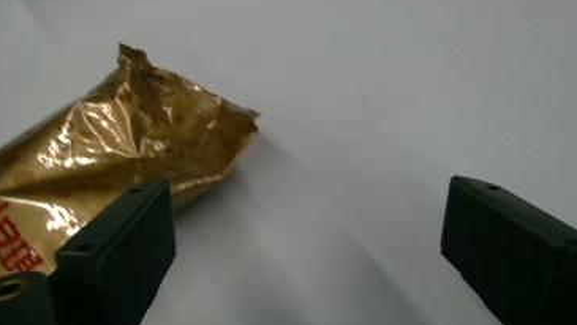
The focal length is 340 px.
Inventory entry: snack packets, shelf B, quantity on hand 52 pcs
**distance from camera to point (473, 70) in cm? Don't use digits.**
eighteen centimetres

**Range to point (199, 130) in cm? Don't use digits.**
fifteen centimetres

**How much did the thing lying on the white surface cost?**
The photo doesn't show its price, so I can't tell.

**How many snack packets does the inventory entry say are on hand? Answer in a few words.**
52 pcs

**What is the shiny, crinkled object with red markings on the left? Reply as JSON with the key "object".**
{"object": "gold foil packet"}

**So how far away from us is the gold foil packet seen at (79, 177) in this picture in cm? Don't use digits.**
thirteen centimetres

**How far does point (27, 3) lie from the point of view of this shot in cm? Don't use digits.**
twenty-four centimetres

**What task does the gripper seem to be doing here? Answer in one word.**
Grasping

